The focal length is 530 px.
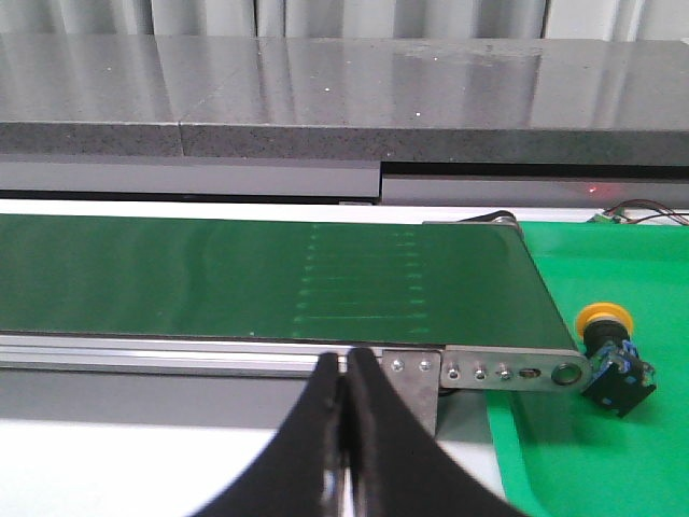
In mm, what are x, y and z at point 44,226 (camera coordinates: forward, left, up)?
(421, 233, 15)

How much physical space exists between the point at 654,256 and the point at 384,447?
511 mm

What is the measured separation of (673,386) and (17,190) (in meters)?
0.676

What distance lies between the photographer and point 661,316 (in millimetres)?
433

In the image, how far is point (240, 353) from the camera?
30.7 cm

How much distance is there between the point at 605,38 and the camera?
1.081 m

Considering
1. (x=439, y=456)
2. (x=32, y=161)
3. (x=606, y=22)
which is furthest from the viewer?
(x=606, y=22)

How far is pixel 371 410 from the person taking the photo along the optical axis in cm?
8.7

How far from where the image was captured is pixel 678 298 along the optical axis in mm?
453

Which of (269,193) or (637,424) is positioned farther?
(269,193)

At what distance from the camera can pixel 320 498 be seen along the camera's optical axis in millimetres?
64

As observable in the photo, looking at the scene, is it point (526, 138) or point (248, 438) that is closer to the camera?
point (248, 438)

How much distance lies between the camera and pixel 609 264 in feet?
1.631

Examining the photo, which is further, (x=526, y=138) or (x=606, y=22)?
(x=606, y=22)

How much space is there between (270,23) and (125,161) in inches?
24.39

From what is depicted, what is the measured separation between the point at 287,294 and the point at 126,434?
0.131 meters

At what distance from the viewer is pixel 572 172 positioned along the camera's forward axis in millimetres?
602

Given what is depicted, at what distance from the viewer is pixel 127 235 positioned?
40.9cm

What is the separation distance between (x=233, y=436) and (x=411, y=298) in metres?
0.140

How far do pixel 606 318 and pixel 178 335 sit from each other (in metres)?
0.289

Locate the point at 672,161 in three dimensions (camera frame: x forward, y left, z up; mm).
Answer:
(571, -354, 91)

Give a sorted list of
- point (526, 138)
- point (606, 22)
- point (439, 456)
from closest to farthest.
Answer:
1. point (439, 456)
2. point (526, 138)
3. point (606, 22)

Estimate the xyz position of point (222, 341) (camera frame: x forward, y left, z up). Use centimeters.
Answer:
(30.5, 6.8, -5.5)
